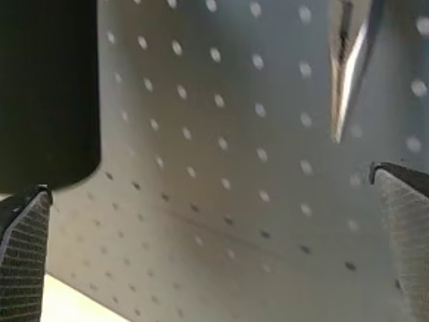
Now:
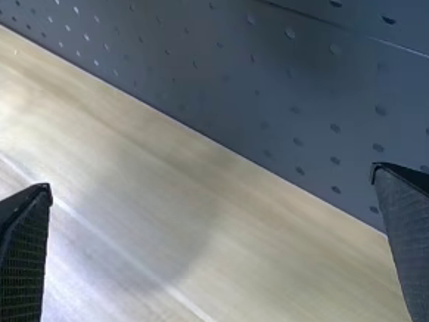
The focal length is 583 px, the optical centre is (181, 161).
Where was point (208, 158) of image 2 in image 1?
out of view
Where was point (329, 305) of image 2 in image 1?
out of view
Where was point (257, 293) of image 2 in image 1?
out of view
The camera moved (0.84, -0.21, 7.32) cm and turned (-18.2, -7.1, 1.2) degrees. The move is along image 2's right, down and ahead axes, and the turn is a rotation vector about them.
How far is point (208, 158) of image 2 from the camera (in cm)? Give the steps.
Match in image 1: out of view, so can't triangulate
Estimated depth ≈ 38.9 cm
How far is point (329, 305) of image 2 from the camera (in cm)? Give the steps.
Match in image 1: out of view, so can't triangulate
Estimated depth ≈ 30.0 cm
